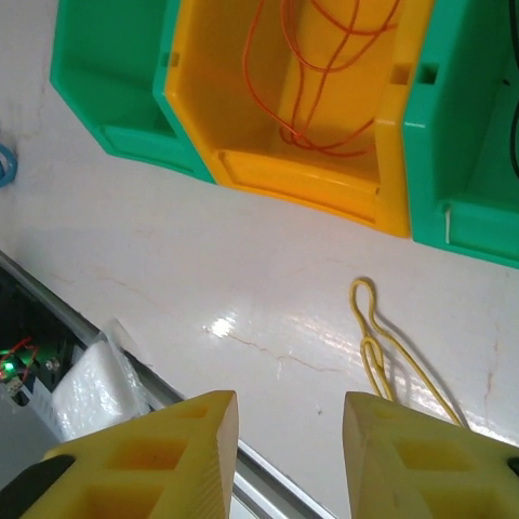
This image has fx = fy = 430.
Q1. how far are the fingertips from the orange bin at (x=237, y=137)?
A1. About 0.179 m.

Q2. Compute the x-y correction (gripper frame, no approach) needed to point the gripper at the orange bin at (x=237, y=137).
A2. Left by 0.030 m, then up by 0.026 m.

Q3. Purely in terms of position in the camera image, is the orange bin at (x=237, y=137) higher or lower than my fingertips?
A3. Higher.

